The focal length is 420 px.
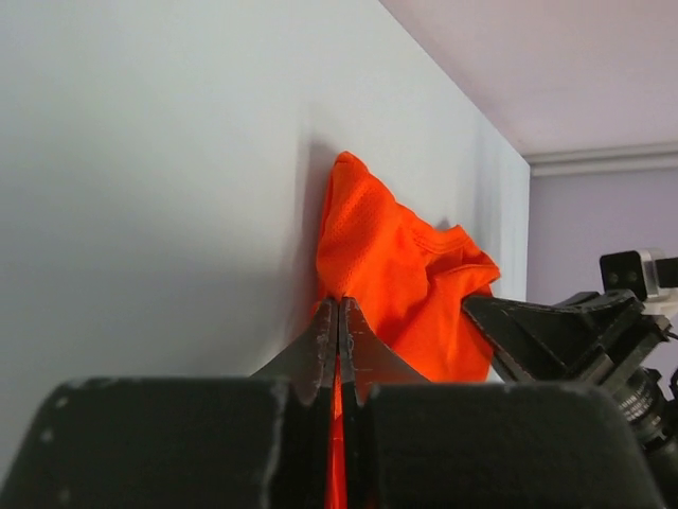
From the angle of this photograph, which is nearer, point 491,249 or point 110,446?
point 110,446

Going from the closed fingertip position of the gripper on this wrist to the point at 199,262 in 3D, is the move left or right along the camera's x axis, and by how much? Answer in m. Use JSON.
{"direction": "left", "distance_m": 0.038}

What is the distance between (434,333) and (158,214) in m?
0.160

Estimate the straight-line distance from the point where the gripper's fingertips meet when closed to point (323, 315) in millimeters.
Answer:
27

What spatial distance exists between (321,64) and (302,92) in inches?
0.79

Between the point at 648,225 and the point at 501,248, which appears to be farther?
the point at 648,225

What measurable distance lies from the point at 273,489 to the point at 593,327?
0.292 meters

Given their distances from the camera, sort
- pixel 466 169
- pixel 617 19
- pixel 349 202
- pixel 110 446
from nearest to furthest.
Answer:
pixel 110 446 < pixel 349 202 < pixel 617 19 < pixel 466 169

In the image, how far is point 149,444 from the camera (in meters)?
0.031

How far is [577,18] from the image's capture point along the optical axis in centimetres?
24.2

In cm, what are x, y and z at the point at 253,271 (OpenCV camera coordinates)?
(-2.8, 0.6, 13.6)

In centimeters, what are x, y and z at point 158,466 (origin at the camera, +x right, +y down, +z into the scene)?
(-1.3, 1.6, 3.0)

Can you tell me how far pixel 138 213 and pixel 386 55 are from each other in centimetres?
16.2

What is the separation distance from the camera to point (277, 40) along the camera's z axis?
0.474 ft

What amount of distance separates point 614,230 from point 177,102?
0.615m

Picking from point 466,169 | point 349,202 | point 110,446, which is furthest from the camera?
point 466,169

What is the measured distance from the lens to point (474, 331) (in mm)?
282

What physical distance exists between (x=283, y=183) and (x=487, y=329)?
19.5cm

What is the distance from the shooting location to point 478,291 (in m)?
0.290

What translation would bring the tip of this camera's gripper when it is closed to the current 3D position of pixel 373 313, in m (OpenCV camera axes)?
(0.017, 0.009, 0.036)

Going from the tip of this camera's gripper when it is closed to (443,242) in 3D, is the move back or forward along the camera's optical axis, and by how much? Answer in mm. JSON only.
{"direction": "forward", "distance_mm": 107}

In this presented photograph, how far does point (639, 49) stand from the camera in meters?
0.282

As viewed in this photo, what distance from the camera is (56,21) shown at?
0.289 ft

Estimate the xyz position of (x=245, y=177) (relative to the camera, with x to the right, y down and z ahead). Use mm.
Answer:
(-31, -24, 133)

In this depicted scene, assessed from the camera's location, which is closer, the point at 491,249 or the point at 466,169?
the point at 466,169

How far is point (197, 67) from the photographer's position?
0.385 feet

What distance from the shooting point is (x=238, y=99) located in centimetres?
13.0
